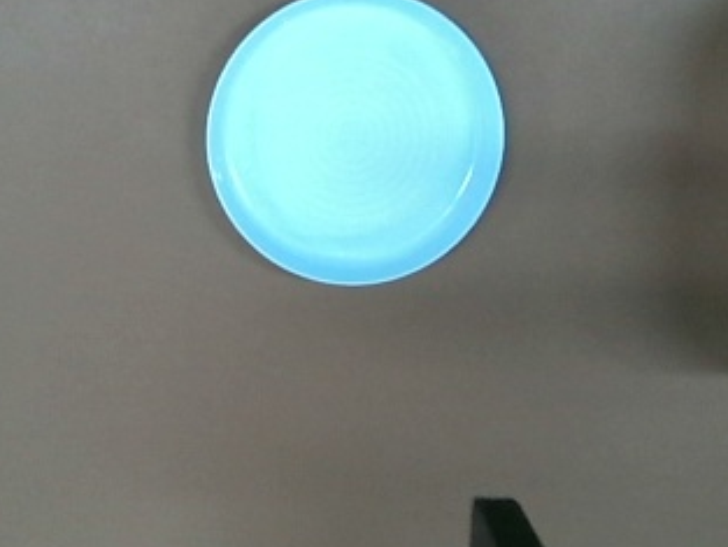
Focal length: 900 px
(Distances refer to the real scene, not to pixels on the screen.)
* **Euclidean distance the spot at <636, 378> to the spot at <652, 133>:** 16.5 cm
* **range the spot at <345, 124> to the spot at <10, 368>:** 27.8 cm
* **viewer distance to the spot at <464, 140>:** 58.3 cm
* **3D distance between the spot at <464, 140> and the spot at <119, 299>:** 24.8 cm
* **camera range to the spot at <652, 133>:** 60.3 cm
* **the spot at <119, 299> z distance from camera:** 58.9 cm
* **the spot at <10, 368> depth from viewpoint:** 59.1 cm
